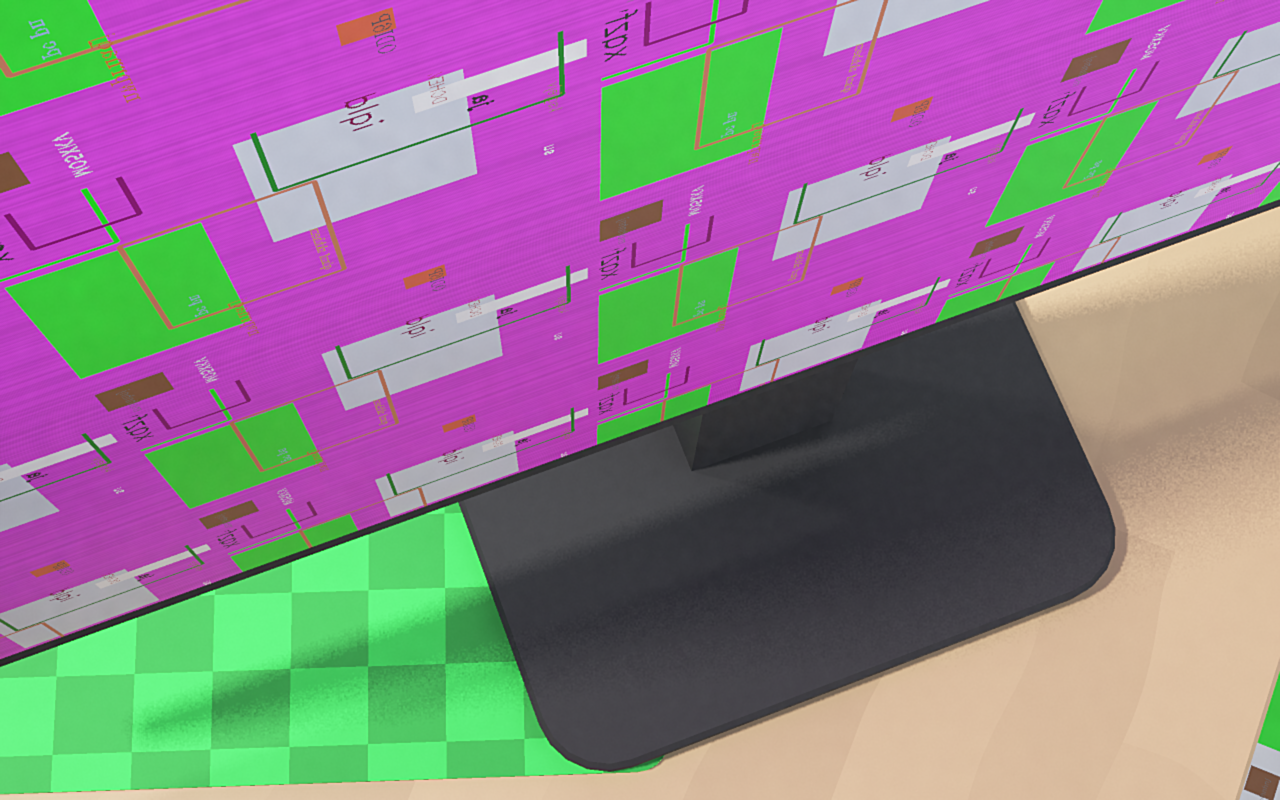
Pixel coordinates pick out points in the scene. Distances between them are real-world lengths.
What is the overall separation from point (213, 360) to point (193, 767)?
31.5 centimetres

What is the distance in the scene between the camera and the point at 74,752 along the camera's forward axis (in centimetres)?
67.9

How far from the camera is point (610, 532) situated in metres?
0.696

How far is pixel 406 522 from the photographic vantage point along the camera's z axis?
0.706m

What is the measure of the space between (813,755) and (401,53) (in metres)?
0.430

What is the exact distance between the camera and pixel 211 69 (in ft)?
0.959

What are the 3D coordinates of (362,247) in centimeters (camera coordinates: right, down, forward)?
(-5.4, -2.9, 37.6)

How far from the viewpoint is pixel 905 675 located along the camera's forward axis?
696 millimetres

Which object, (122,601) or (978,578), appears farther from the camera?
(978,578)

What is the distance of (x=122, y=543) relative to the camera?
19.57 inches

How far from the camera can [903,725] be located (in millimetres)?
691

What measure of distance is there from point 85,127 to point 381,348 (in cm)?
14.4

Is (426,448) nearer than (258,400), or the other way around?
(258,400)

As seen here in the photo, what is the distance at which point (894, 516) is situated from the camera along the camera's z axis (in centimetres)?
70.1

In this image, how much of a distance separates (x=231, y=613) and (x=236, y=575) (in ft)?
0.431

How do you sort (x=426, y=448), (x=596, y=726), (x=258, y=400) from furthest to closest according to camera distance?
(x=596, y=726) → (x=426, y=448) → (x=258, y=400)

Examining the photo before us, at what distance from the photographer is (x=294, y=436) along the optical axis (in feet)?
1.535

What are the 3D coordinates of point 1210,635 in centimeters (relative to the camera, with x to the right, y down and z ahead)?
(20.6, 8.5, 70.3)

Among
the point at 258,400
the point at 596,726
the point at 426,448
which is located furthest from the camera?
the point at 596,726

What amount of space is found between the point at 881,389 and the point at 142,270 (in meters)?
0.406

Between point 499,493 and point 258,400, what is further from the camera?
point 499,493

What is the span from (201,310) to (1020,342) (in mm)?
412

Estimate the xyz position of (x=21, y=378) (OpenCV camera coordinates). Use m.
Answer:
(-0.119, -0.004, 0.375)
